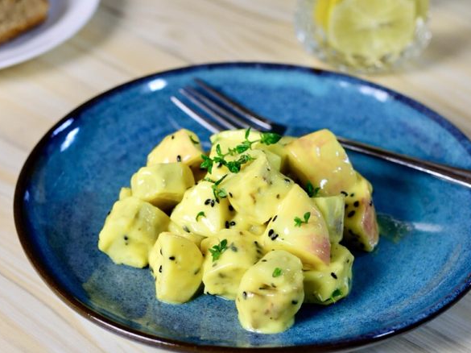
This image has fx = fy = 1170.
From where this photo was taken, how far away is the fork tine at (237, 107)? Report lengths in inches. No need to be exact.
24 in from the camera.
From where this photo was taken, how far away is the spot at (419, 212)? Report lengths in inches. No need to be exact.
22 in from the camera.
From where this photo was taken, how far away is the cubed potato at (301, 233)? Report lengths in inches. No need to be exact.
19 in from the camera.
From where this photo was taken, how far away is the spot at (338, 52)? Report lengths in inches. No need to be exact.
26 in from the camera.
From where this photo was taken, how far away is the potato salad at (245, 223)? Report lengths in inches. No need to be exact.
20 in from the camera.
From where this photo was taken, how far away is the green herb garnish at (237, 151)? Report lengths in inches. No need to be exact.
20 in from the camera.
